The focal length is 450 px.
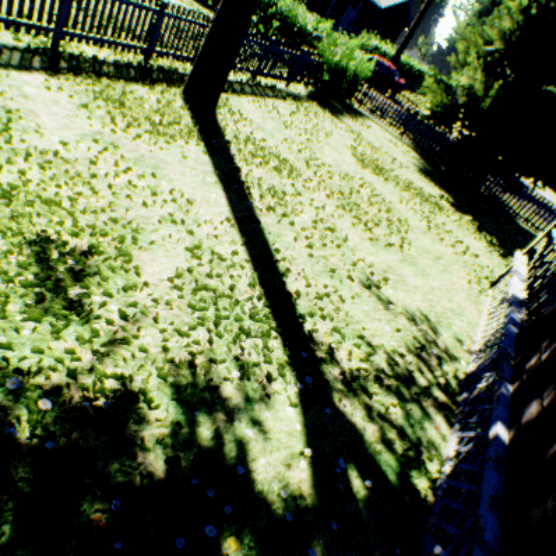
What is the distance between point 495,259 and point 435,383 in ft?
27.8

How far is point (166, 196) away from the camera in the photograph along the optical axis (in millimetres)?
6599

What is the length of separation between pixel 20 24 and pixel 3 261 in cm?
600

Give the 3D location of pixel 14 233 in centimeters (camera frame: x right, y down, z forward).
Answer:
(-264, -43, 439)

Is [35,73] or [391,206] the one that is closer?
[35,73]

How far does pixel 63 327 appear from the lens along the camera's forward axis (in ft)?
12.5

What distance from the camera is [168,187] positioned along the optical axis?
22.4 feet

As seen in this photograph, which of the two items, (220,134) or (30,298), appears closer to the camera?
(30,298)

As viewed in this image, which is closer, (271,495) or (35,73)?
(271,495)

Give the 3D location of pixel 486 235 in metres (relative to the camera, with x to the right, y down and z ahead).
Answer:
(6.82, -1.34, 15.22)

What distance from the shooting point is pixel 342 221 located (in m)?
9.51

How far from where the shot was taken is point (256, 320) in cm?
533

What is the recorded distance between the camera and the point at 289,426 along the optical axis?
14.2 feet

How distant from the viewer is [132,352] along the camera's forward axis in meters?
4.02

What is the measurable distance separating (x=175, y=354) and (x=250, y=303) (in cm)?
151

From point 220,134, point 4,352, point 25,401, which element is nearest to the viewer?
point 25,401

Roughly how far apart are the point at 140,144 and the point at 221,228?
2.18 meters

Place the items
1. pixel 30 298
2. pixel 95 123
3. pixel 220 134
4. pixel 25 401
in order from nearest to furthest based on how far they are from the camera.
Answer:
pixel 25 401, pixel 30 298, pixel 95 123, pixel 220 134

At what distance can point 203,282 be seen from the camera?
5363 millimetres

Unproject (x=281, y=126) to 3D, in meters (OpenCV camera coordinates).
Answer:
(0.07, -4.15, 12.78)

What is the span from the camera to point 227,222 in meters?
6.91

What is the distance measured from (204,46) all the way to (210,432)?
866 cm

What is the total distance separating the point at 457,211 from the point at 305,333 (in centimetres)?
1199
